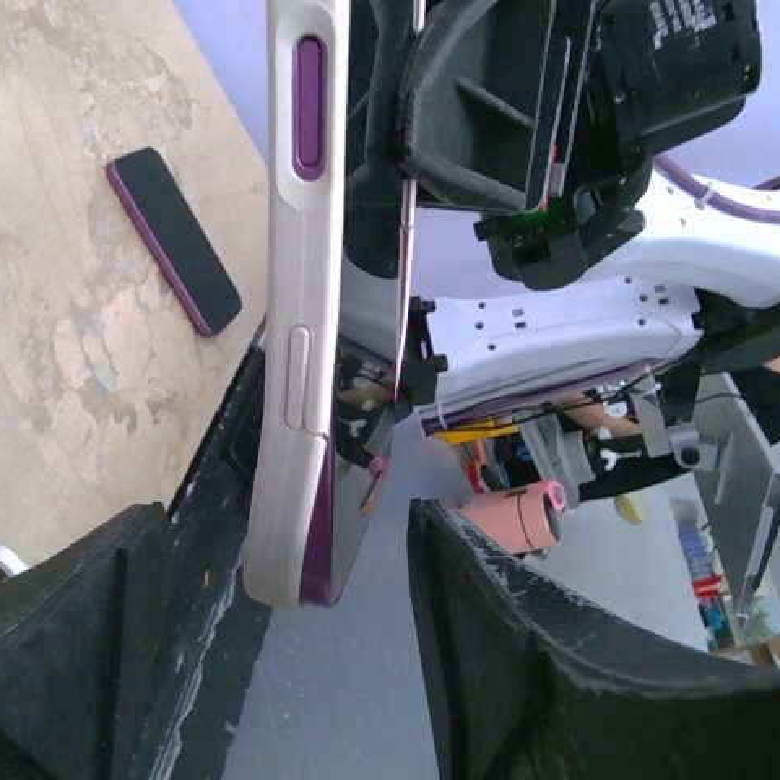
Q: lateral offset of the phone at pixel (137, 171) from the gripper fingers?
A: left: 13.2 cm
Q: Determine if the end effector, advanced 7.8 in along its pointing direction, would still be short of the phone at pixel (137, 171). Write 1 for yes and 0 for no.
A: 1
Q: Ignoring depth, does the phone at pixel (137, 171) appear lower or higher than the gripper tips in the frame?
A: higher
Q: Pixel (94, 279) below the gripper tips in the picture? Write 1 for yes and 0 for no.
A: 0
